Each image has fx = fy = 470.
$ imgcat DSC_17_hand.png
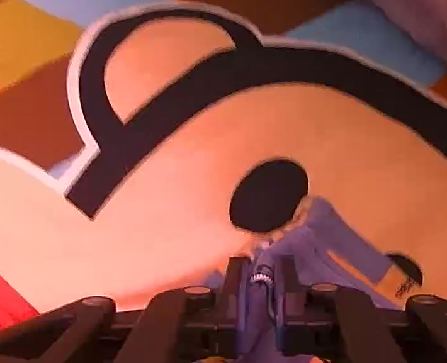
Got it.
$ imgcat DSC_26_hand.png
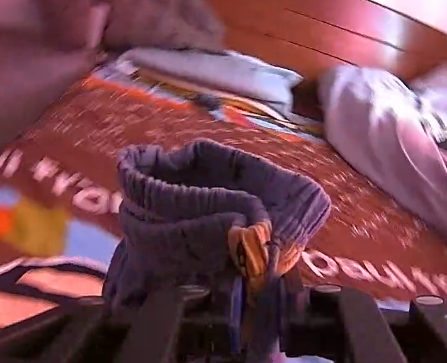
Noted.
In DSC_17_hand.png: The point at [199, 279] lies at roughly 18.8 cm from the camera.
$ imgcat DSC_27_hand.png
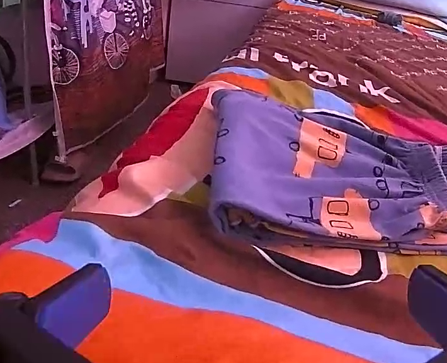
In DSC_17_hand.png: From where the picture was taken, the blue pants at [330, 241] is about 19.5 cm away.
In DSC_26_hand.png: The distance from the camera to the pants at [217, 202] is 13.5 cm.
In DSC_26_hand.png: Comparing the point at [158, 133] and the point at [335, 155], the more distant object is the point at [335, 155].
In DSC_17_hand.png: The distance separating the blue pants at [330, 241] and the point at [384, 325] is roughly 11.0 cm.
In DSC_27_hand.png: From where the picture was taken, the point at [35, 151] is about 105.4 cm away.
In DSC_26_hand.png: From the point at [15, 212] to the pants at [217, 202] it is 38.2 cm.
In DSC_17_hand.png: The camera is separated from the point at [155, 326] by 8.7 cm.
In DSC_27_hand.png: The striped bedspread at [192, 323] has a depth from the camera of 20.8 cm.
